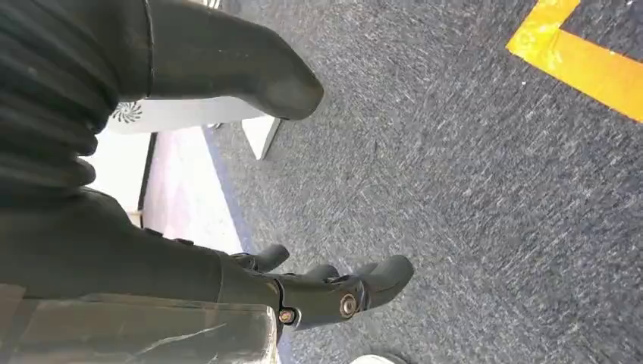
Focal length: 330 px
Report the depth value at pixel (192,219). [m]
2.122
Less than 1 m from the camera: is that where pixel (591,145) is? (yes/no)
yes
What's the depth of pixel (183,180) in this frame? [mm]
2297
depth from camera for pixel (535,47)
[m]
0.558
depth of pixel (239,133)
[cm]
154.2
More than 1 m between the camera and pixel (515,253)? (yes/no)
no
